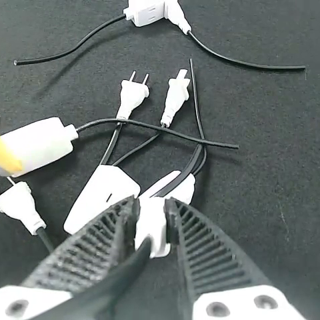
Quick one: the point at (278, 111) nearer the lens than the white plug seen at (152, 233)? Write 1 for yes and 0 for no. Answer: 0
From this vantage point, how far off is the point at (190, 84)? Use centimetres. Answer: I'd say 26.8 cm.
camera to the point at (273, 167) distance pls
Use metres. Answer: The depth is 0.224 m.
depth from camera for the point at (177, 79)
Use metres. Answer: It's about 0.257 m away.
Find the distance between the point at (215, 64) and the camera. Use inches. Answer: 11.0 in.
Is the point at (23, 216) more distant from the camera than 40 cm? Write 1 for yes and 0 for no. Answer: 0
